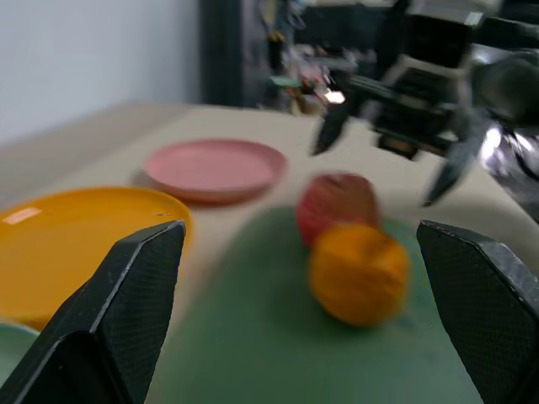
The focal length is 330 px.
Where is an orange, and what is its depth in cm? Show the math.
Location: (358, 265)
Edge pixels: (309, 265), (407, 284)
Span in pixels = √((407 - 309)² + (284 - 265)²) = 100 px
True span ≈ 6.6 cm
Distance = focal length × true span / span in pixels = 330 × 6.6 / 100 = 21.8 cm
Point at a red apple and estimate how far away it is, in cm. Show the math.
Location: (338, 198)
Edge pixels: (296, 215), (374, 194)
Span in pixels = √((374 - 296)² + (215 - 194)²) = 81 px
True span ≈ 6.8 cm
Distance = focal length × true span / span in pixels = 330 × 6.8 / 81 = 27.7 cm
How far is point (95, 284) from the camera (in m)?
0.06
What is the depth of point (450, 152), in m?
0.21
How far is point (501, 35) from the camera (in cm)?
20.1
